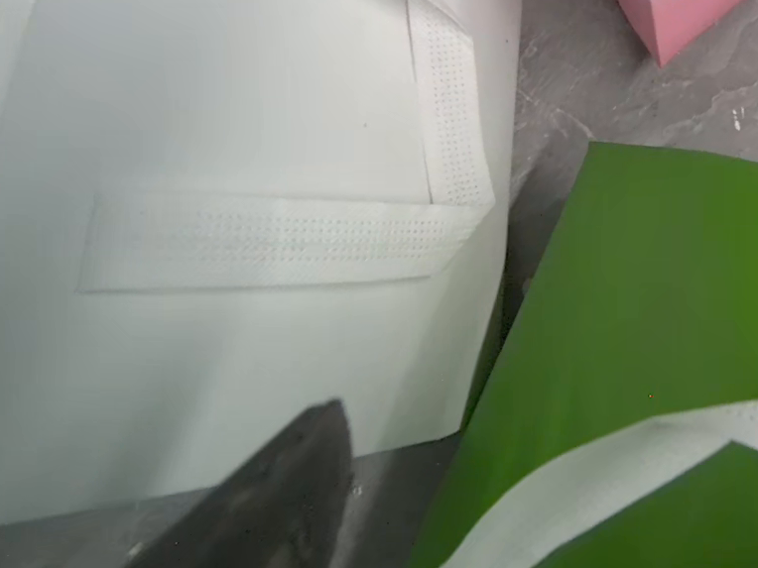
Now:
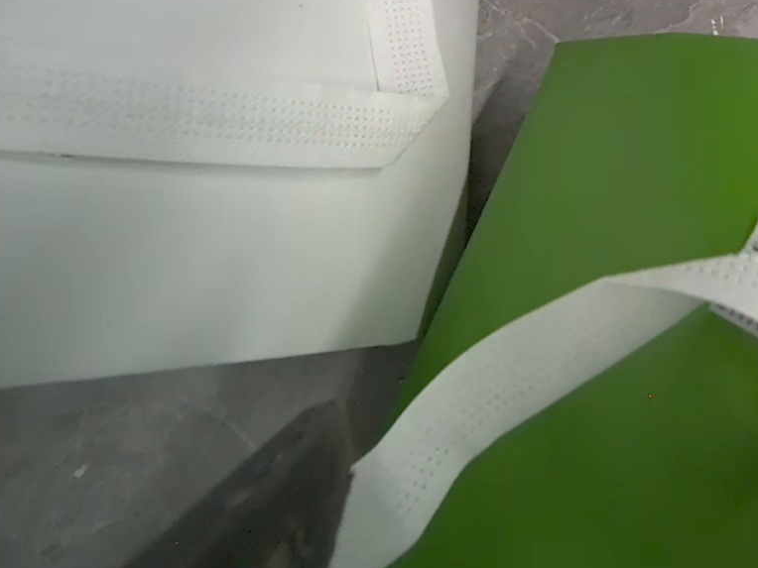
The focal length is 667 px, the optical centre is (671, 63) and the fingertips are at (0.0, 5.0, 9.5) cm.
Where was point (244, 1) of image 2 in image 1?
[319, 129]
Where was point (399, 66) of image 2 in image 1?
[450, 177]
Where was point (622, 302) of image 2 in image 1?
[666, 438]
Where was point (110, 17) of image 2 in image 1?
[212, 156]
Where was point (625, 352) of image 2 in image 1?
[670, 477]
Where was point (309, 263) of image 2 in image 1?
[368, 366]
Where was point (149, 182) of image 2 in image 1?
[239, 303]
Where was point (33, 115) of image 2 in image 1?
[155, 255]
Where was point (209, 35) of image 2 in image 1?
[290, 163]
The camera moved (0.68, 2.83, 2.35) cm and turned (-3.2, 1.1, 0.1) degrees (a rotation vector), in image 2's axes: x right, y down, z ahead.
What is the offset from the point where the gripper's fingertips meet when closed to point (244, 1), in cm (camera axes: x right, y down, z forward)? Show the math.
Same point in image 1: (319, 129)
Lens distortion: small, but non-square pixels can throw off triangulation
Depth ≈ 21.7 cm
Right of the camera = (x - centre x) · depth / focal length = (244 - 671) · 21.7 / 667 = -13.9 cm
Down from the camera = (y - centre y) · depth / focal length = (1 - 63) · 21.7 / 667 = -2.0 cm
Offset = (right, down, depth) - fingertips = (-13.9, -2.0, 21.7) - (0.0, 5.0, 9.5) = (-13.9, -7.0, 12.2) cm
Would the fingertips close on that exact spot? no
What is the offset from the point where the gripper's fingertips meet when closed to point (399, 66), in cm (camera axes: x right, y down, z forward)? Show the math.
Same point in image 1: (450, 177)
Lens distortion: small, but non-square pixels can throw off triangulation
Depth ≈ 25.8 cm
Right of the camera = (x - centre x) · depth / focal length = (399 - 671) · 25.8 / 667 = -10.5 cm
Down from the camera = (y - centre y) · depth / focal length = (66 - 63) · 25.8 / 667 = 0.1 cm
Offset = (right, down, depth) - fingertips = (-10.5, 0.1, 25.8) - (0.0, 5.0, 9.5) = (-10.5, -4.9, 16.3) cm
Would the fingertips close on that exact spot? no
